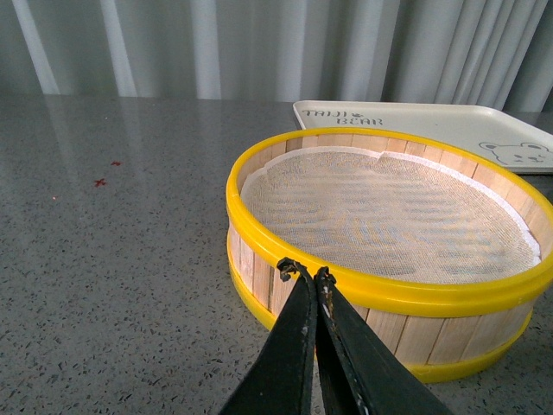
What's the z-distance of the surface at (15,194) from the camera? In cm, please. It's roughly 33.4 cm from the lens.
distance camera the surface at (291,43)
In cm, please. That's 61.1 cm.
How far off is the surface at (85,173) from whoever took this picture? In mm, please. 377 mm.
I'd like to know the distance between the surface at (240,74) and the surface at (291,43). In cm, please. Around 10.8 cm, point to point.
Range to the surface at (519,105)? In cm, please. The surface at (519,105) sits about 69.1 cm away.
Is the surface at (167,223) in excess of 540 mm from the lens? No
